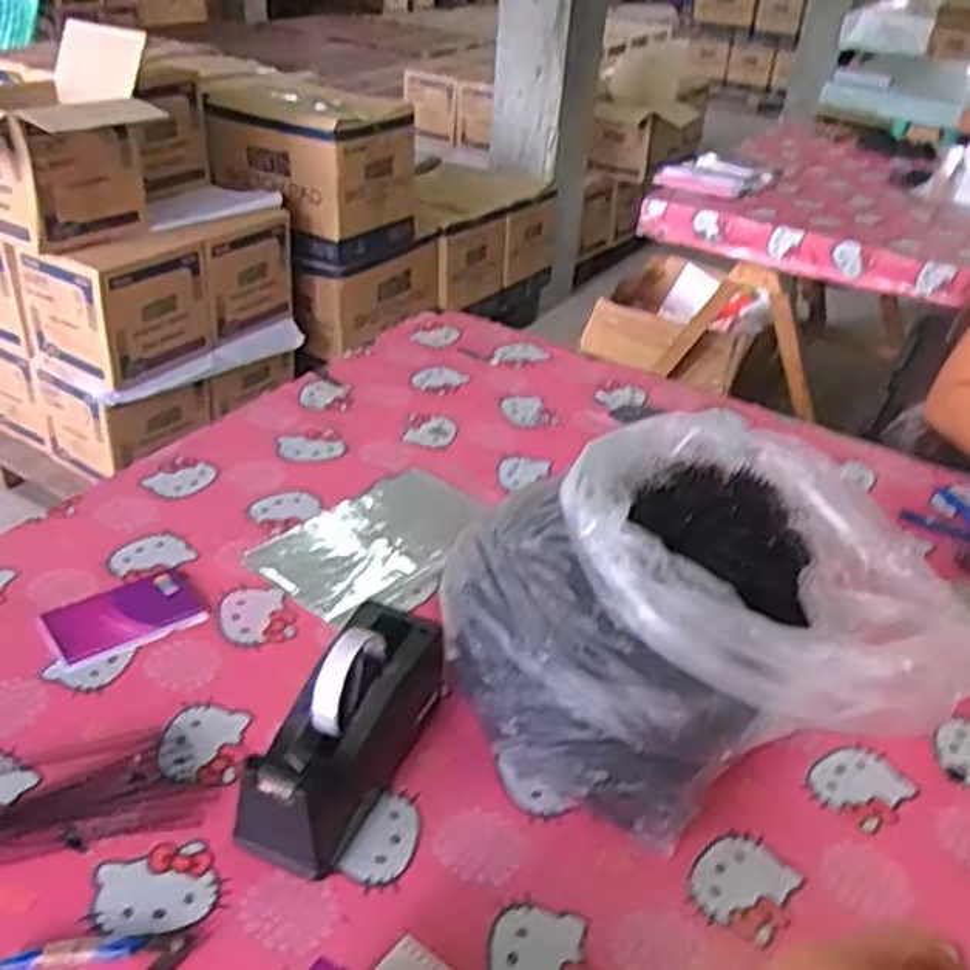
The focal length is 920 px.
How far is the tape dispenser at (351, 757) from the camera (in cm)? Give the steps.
Edge pixels: (420, 617), (262, 860)
Actual size ≈ 22.4 cm
Size in the image = √((420 − 262)² + (860 − 617)²) = 290 px
Distance from the camera = focal length × actual size ÷ size in the image = 920 × 22.4 ÷ 290 = 71.1 cm
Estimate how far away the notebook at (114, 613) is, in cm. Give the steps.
Edge pixels: (49, 645), (198, 590)
Actual size ≈ 14.9 cm
Size in the image = √((198 − 49)² + (645 − 590)²) = 159 px
Distance from the camera = focal length × actual size ÷ size in the image = 920 × 14.9 ÷ 159 = 86.2 cm
